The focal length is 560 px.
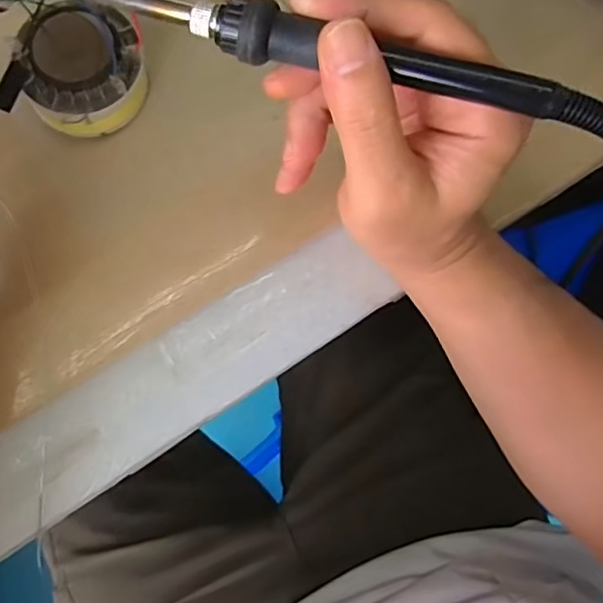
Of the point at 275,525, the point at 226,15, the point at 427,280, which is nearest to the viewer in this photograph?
the point at 226,15

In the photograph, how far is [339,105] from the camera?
183 millimetres

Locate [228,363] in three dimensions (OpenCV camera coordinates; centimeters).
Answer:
(-3.9, 3.1, 28.8)

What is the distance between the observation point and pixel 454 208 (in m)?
0.218

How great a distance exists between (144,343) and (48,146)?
0.389 feet

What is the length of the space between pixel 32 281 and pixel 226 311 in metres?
0.105

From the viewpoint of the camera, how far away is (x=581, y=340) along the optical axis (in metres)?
0.293

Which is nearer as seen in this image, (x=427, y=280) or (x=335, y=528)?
(x=427, y=280)

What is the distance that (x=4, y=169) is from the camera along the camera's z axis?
0.276 metres

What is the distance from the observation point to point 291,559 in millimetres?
431

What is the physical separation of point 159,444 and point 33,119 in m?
0.185

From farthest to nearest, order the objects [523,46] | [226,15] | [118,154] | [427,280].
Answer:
[523,46]
[118,154]
[427,280]
[226,15]

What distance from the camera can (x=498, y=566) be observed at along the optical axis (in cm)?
45.4

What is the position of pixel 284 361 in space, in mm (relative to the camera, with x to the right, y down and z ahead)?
(-11, 30, 291)

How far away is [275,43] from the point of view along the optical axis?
188mm

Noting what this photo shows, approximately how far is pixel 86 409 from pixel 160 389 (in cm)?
3.7

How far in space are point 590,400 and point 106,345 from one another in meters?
0.238

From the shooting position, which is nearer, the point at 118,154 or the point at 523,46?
the point at 118,154

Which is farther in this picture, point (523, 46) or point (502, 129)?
point (523, 46)

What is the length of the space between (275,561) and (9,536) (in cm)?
21.6

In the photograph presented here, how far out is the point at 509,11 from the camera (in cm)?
33.3

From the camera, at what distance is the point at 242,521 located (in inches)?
17.44

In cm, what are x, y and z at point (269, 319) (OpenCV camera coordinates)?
(-1.8, 0.8, 29.1)
